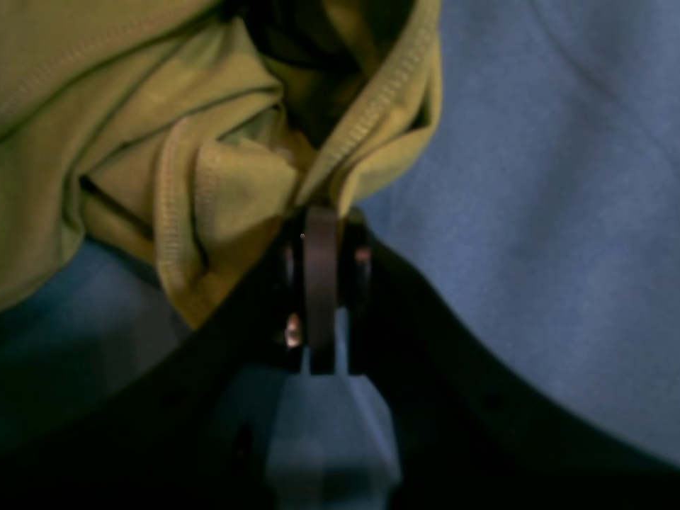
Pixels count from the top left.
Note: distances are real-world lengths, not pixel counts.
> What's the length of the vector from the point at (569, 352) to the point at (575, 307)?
1.5 cm
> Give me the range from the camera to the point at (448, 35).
14.1 cm
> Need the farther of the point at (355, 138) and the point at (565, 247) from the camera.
the point at (565, 247)
